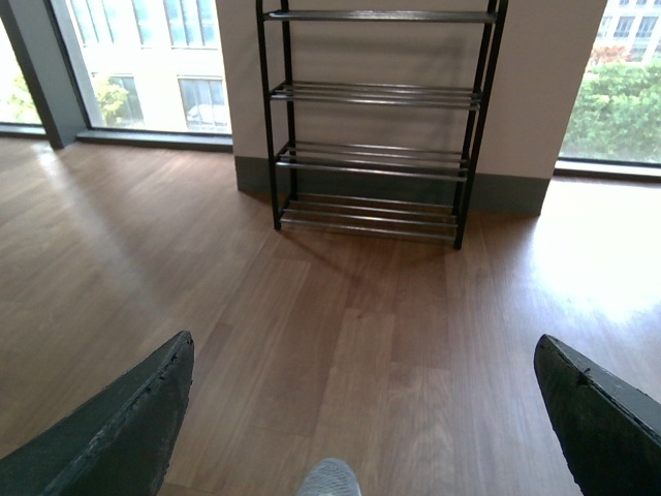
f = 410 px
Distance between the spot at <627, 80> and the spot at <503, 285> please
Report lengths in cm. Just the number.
91.4
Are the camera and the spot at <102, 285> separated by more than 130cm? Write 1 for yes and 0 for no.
0
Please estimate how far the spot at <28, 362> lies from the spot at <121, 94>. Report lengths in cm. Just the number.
125.3
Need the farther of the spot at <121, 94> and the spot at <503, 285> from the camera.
spot at <121, 94>
